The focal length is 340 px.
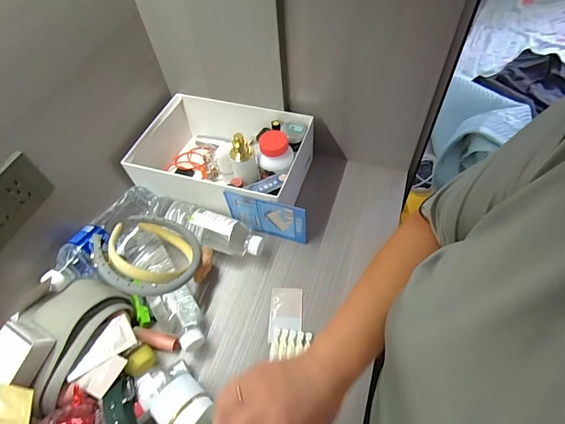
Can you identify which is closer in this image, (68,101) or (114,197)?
(68,101)

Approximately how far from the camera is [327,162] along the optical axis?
0.725 meters

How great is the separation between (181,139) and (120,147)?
164 mm

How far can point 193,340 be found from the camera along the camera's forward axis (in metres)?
0.486

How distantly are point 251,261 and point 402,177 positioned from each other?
352 mm

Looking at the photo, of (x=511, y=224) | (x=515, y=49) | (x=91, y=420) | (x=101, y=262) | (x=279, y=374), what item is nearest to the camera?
(x=511, y=224)

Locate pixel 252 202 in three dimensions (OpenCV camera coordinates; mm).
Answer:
(-50, -15, 561)

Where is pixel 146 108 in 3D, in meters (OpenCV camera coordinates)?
(-0.266, -0.203, 0.671)

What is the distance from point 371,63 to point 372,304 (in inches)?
18.01

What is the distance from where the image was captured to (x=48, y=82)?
530 millimetres

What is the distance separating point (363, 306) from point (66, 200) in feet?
1.656

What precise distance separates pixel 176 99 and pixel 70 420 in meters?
0.563

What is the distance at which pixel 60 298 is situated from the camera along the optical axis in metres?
0.495

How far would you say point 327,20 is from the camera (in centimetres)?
54.7

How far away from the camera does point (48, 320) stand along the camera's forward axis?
0.459 m

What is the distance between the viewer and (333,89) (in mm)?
646

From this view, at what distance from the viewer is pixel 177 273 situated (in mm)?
515

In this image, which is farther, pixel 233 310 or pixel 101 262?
pixel 233 310

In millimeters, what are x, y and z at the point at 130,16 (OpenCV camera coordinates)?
(-254, -325, 572)

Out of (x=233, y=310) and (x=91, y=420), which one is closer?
(x=91, y=420)

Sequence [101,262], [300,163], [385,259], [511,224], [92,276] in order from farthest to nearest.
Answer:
[300,163] > [92,276] > [101,262] > [385,259] > [511,224]

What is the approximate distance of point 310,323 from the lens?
52.7 cm

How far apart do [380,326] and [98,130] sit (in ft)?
1.841
